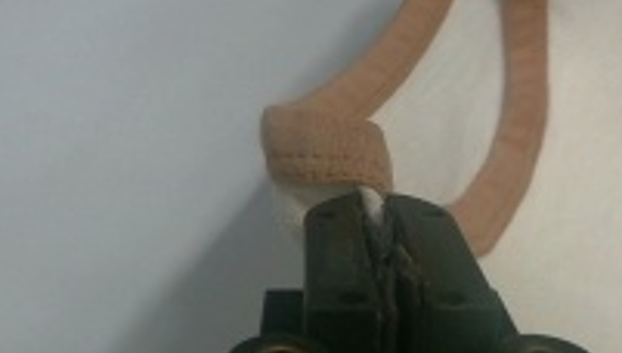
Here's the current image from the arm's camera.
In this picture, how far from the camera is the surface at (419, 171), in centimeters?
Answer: 15.3 cm
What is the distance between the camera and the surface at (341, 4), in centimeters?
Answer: 28.5 cm
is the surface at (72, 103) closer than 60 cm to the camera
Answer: Yes
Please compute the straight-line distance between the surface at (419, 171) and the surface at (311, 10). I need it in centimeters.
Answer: 14.7 cm
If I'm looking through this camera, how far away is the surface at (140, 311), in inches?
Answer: 7.9 in
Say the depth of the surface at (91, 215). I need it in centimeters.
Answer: 22.0 cm
